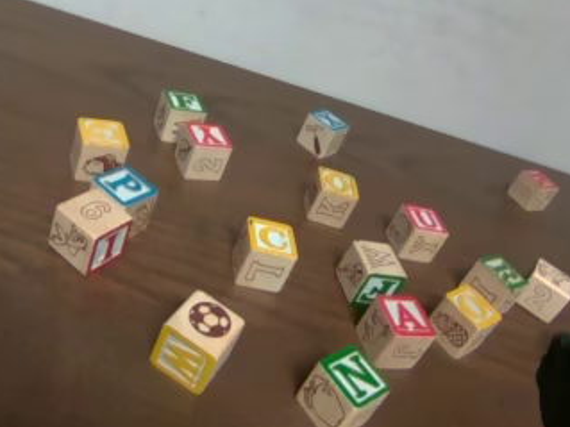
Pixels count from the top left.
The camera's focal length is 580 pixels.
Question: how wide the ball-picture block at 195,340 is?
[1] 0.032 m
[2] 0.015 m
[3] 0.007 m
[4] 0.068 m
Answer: [1] 0.032 m

